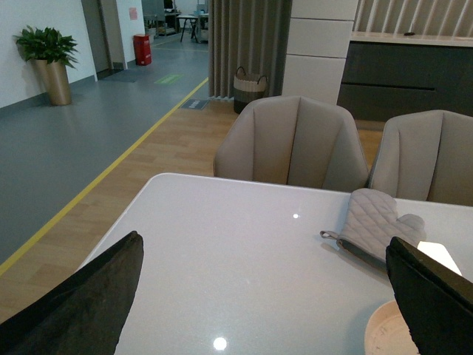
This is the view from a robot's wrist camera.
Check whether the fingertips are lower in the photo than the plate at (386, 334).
no

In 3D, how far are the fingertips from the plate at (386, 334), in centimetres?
43.4cm

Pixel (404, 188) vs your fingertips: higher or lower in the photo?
higher

